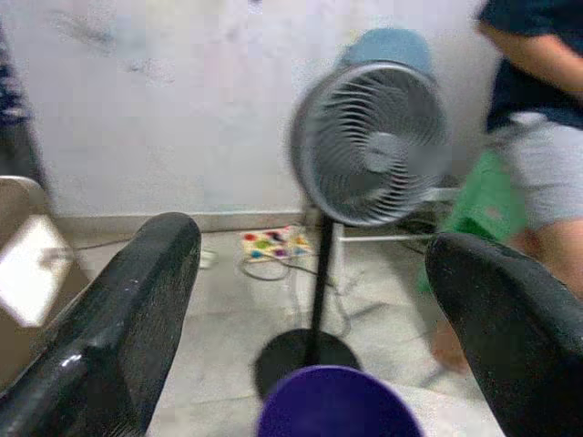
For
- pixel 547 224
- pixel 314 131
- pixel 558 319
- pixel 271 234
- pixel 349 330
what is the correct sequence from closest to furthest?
pixel 558 319
pixel 314 131
pixel 547 224
pixel 349 330
pixel 271 234

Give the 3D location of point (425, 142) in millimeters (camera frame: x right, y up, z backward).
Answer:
(216, 126, -604)

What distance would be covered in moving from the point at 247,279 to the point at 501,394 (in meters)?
1.176

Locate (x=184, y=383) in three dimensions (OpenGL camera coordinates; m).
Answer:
(-0.264, -0.397, -0.889)

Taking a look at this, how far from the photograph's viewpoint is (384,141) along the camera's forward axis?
57.4 cm

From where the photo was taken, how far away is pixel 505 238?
0.950m

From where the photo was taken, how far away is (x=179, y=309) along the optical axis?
85 mm

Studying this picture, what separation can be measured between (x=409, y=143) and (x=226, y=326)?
72.4cm

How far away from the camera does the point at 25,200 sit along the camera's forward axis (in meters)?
0.302

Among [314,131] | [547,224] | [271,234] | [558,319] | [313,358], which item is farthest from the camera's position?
[271,234]

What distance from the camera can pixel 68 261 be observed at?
1.066 feet

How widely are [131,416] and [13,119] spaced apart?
1094 mm

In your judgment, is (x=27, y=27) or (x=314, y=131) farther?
(x=27, y=27)

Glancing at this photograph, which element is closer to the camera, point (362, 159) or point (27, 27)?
point (362, 159)

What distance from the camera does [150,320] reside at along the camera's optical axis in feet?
0.218

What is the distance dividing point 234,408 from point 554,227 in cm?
78.9

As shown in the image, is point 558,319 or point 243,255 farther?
point 243,255

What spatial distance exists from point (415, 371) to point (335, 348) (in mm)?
227

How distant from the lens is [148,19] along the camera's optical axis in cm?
107.8

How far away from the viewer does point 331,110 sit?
20.91 inches

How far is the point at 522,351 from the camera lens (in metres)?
0.066

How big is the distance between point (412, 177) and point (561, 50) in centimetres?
48.1

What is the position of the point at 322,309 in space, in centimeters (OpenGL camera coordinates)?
(6.5, -20.7, -84.3)
